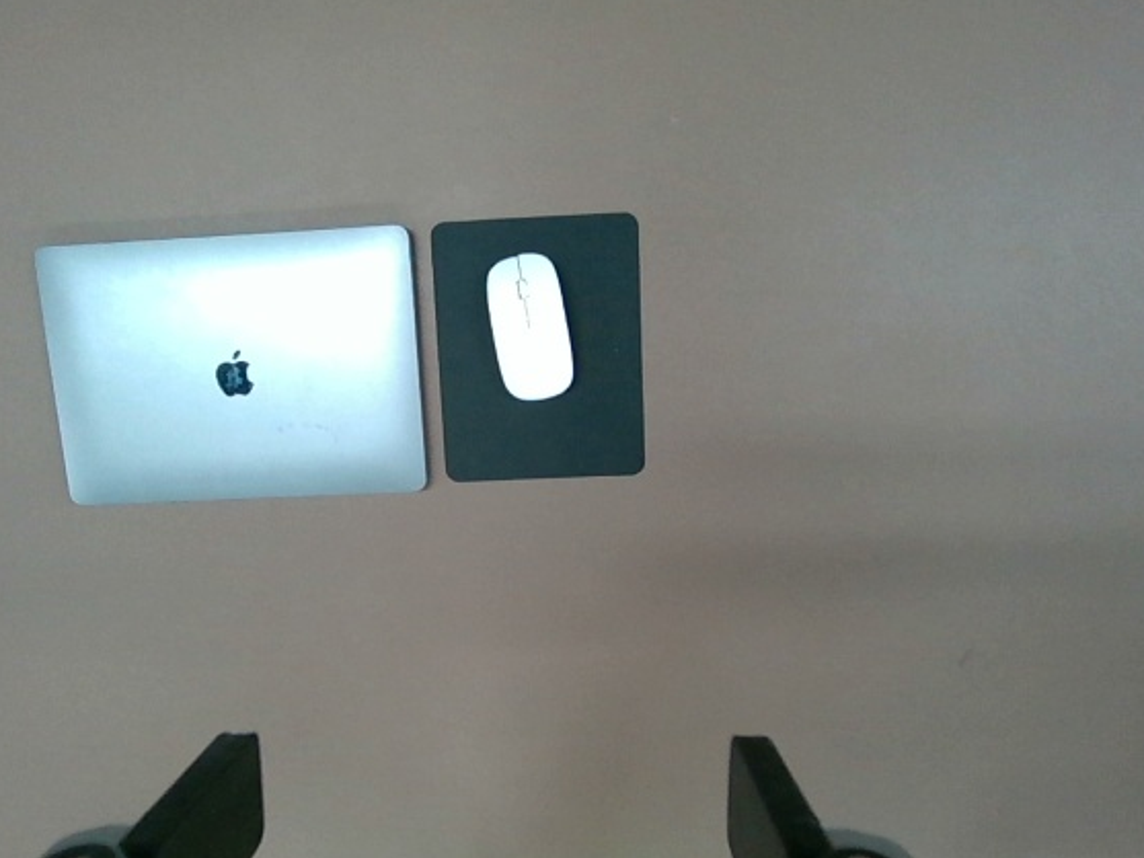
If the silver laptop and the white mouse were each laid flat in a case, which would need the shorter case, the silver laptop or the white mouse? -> The white mouse.
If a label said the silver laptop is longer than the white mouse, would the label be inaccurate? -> No.
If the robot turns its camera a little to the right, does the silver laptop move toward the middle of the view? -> No.
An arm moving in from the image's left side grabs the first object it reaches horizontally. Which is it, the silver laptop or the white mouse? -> The silver laptop.
